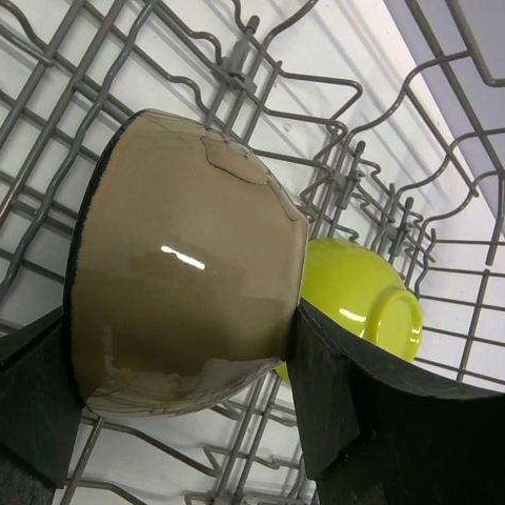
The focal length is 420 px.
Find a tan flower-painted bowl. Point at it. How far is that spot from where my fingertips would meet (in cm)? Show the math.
Where the fingertips would meet: pixel (189, 301), depth ≈ 14.9 cm
Tan flower-painted bowl: pixel (185, 267), depth ≈ 10.5 cm
Ahead = object depth − fingertip depth = 10.5 − 14.9 = -4.4 cm
Right of the fingertips ≈ 0.1 cm
Down from the fingertips ≈ -1.4 cm
Straight-line distance = √(ahead² + right² + down²) = √((-4.4)² + 0.1² + (-1.4)²) = 4.6 cm
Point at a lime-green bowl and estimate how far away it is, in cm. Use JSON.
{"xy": [350, 284], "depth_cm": 24.7}
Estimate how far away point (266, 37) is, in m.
0.252
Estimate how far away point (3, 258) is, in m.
0.175
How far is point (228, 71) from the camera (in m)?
0.236
